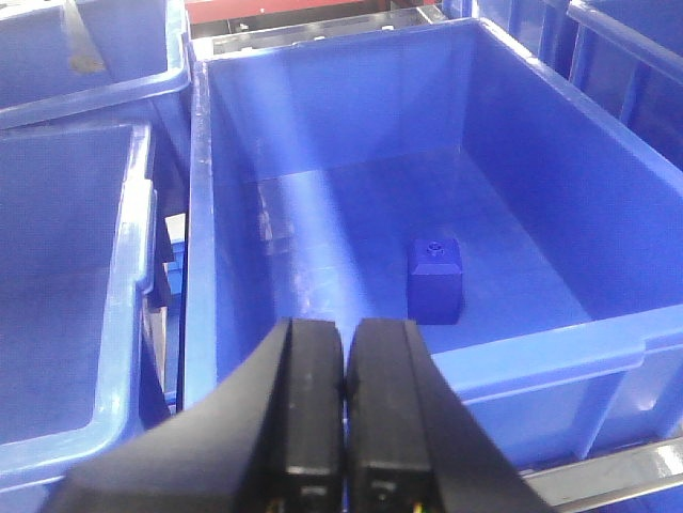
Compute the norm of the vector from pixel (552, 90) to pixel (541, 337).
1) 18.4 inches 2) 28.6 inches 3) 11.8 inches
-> 3
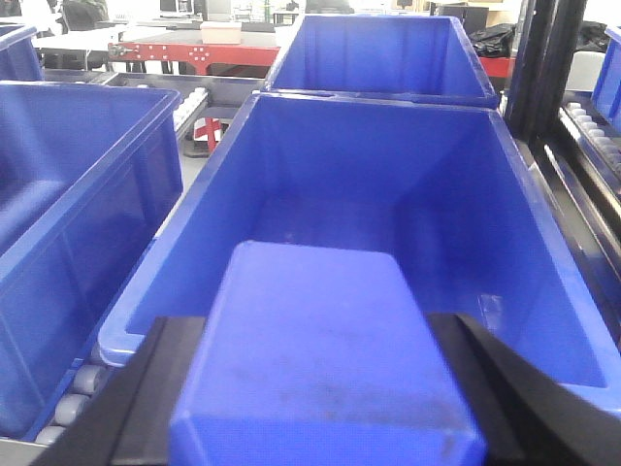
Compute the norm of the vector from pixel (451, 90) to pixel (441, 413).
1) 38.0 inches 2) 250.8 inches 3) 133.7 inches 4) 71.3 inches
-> 1
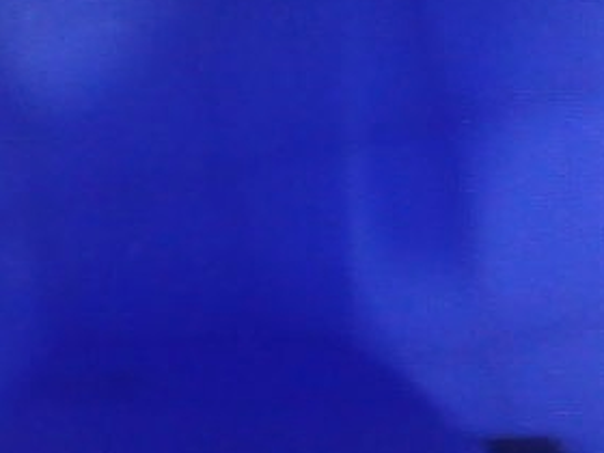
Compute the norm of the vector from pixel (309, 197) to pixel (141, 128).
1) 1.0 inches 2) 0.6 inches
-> 1
